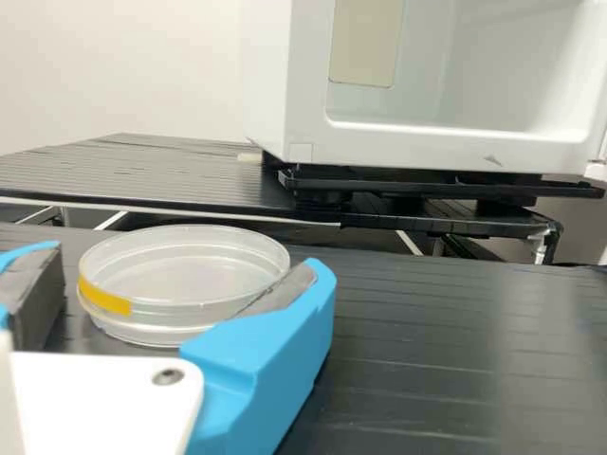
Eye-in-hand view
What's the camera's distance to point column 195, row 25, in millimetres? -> 769
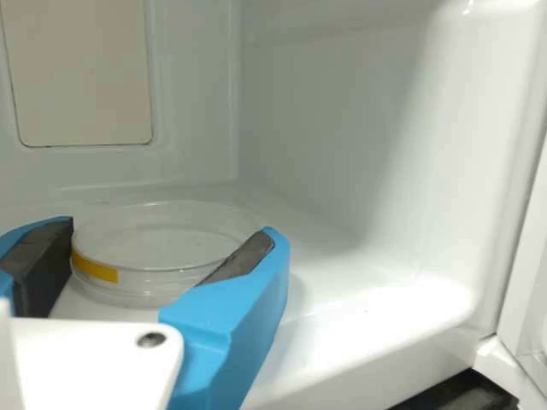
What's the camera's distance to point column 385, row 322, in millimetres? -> 165
